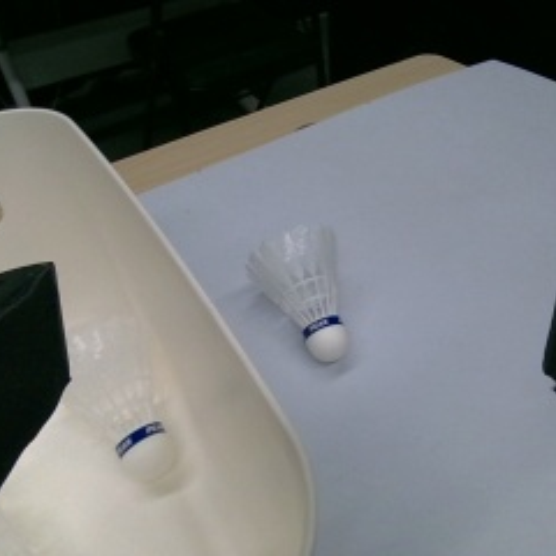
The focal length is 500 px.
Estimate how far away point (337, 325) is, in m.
0.301
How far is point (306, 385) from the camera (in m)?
0.301
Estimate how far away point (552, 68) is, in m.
1.049
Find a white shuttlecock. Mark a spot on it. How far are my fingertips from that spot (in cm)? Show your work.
Where the fingertips would meet: at (317, 287), depth ~ 11.2 cm
White shuttlecock: at (112, 394), depth ~ 28.0 cm
Forward = object depth - fingertip depth = 28.0 - 11.2 = 16.8 cm
Right of the fingertips ~ -9.9 cm
Down from the fingertips ~ 6.3 cm
Straight-line distance = sqrt(forward**2 + right**2 + down**2) = sqrt(16.8**2 + (-9.9)**2 + 6.3**2) = 20.5 cm
